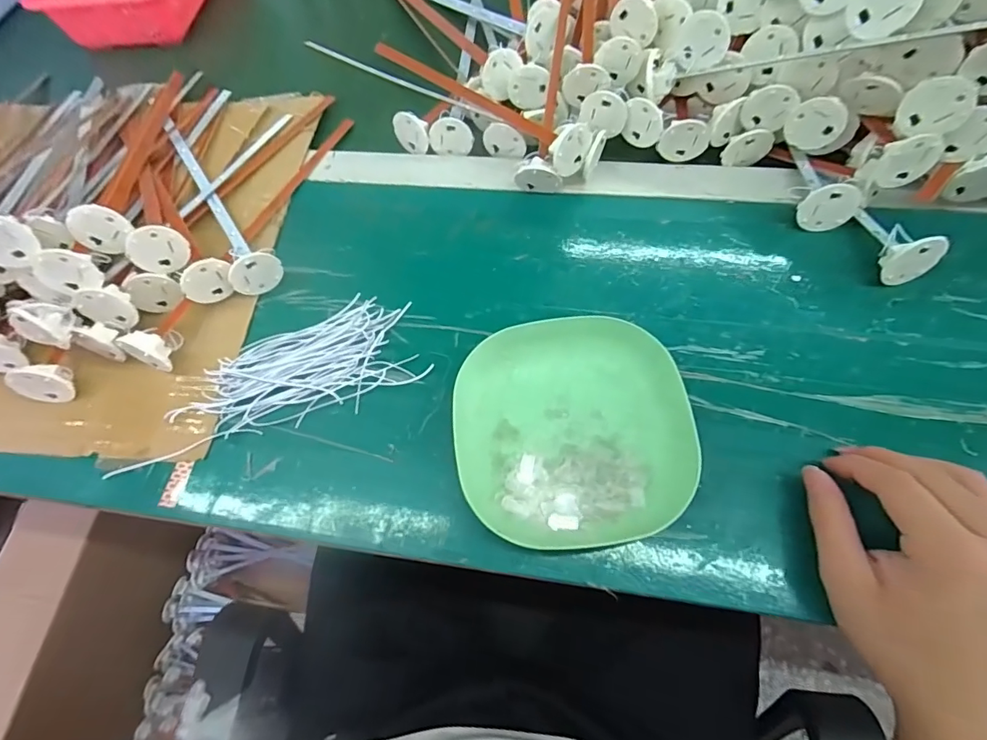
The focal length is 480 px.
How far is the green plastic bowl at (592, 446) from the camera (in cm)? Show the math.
Edges: (452, 434), (698, 434)
Real size ≈ 15.5 cm
Size in the image = 698 - 452 = 246 px
Depth = focal length × real size / size in the image = 480 × 15.5 / 246 = 30.2 cm
